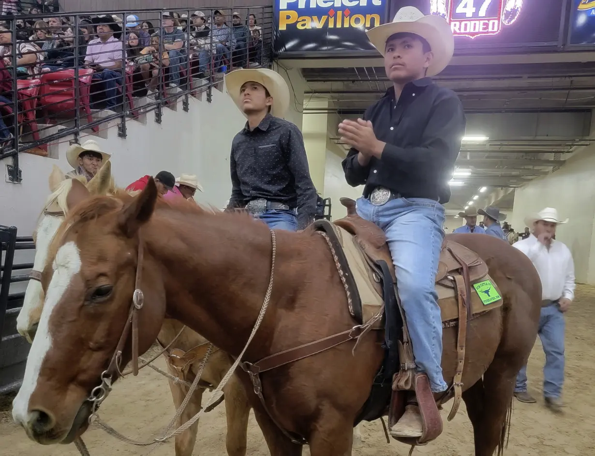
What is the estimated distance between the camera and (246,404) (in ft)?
7.77

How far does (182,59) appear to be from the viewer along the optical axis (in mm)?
7227

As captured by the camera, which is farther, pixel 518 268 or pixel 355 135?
pixel 518 268

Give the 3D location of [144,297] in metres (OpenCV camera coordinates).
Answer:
(-0.49, 0.22, 1.25)

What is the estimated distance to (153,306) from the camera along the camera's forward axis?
4.18 feet

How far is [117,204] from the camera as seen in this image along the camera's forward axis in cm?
132

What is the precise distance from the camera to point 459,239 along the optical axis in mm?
2451

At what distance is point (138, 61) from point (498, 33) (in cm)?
676

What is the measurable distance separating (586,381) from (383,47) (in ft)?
17.1

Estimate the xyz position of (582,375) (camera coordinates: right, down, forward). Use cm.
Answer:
(379, 197, 523)

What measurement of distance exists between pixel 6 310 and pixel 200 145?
4.20 meters

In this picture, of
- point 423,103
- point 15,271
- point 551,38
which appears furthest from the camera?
point 551,38

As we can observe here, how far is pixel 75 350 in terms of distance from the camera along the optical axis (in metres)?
1.16

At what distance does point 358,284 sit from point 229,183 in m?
6.80

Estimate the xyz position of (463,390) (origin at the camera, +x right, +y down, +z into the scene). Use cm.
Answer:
(86, 84, 204)

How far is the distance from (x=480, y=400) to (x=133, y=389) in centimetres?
362

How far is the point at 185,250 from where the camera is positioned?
1.35m

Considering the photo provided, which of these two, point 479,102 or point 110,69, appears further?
point 479,102

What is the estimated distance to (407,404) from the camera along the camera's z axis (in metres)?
1.72

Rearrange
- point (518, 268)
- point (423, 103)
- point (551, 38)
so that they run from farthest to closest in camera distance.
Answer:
1. point (551, 38)
2. point (518, 268)
3. point (423, 103)

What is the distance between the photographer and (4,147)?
12.5 feet

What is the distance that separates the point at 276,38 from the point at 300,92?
7.66 feet

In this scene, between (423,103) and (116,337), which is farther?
(423,103)
